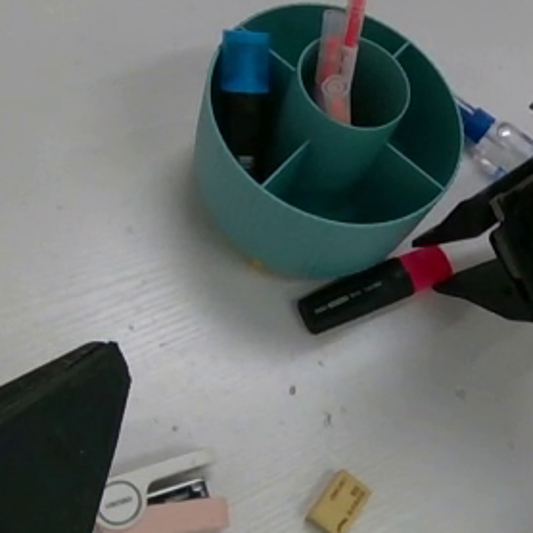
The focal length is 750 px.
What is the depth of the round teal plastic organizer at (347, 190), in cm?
45.2
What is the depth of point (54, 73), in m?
0.467
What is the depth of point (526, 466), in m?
0.469
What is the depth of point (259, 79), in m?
0.407
